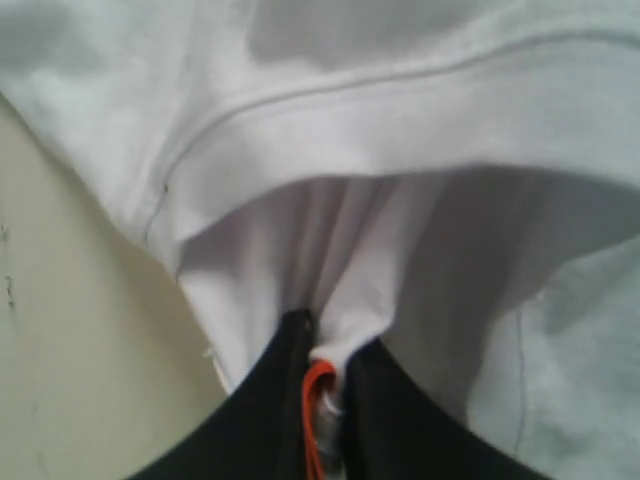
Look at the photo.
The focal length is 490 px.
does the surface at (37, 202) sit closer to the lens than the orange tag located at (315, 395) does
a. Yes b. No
b. No
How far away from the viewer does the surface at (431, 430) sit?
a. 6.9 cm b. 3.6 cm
a. 6.9 cm
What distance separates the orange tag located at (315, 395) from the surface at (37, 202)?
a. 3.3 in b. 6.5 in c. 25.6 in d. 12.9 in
b. 6.5 in
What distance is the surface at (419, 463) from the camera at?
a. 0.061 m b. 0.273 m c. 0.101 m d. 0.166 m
a. 0.061 m
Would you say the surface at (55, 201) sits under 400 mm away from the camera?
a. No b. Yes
b. Yes
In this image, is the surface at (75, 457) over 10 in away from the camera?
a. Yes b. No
b. No
